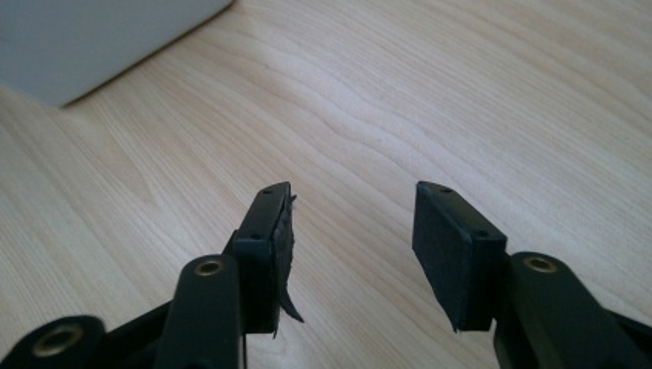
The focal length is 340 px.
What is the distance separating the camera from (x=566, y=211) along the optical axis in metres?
0.171

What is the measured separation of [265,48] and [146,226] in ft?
0.449

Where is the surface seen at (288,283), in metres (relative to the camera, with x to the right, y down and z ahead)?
(-0.020, 0.053, 0.179)

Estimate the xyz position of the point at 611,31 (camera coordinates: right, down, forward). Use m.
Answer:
(0.169, -0.090, 0.196)

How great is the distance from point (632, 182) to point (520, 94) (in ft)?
0.234

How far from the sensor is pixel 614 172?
0.569 feet

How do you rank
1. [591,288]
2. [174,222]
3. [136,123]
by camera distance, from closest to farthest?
[591,288], [174,222], [136,123]

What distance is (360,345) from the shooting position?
0.543 feet

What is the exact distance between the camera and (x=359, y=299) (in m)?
0.172

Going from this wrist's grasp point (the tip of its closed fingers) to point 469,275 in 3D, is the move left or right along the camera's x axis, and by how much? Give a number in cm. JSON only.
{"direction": "right", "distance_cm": 2.2}

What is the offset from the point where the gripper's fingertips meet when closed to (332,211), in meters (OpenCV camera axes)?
(-0.005, 0.009, 0.075)

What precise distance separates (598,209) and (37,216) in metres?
0.325

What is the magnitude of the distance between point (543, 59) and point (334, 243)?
164 mm

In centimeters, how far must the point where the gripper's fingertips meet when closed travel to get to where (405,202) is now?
7.9

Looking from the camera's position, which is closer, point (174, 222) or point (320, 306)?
point (320, 306)

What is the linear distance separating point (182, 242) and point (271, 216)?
13.3 cm

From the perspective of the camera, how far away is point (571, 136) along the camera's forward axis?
182 mm

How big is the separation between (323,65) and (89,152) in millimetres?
164

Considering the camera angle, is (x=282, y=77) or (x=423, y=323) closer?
(x=423, y=323)

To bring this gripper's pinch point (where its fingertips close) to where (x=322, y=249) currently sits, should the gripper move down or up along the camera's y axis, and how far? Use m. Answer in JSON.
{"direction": "down", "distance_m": 0.029}

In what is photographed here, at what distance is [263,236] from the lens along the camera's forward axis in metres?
0.074

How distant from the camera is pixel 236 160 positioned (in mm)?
204

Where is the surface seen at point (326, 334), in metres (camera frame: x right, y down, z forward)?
(0.001, 0.076, 0.169)

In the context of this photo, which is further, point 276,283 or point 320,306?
point 320,306

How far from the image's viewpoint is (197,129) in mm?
214

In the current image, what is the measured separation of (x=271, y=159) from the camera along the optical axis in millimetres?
201

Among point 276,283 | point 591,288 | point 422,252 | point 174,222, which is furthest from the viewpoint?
point 174,222
